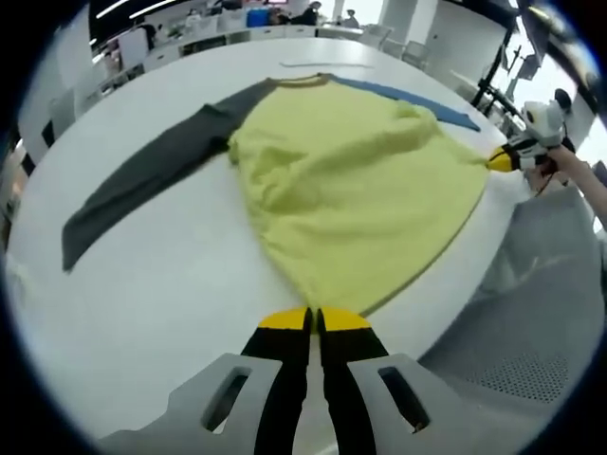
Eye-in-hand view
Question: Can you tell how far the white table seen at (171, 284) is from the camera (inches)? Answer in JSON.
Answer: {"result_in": 5}

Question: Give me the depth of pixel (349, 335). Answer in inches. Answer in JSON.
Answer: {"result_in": 3}

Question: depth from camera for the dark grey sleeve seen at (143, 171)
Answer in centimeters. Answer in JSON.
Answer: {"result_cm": 18}

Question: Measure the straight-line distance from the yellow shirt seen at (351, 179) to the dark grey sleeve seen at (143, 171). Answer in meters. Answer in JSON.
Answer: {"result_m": 0.25}

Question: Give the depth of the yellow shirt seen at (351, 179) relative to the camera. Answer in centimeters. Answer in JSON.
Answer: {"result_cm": 19}

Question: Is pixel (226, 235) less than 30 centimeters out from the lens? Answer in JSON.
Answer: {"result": true}

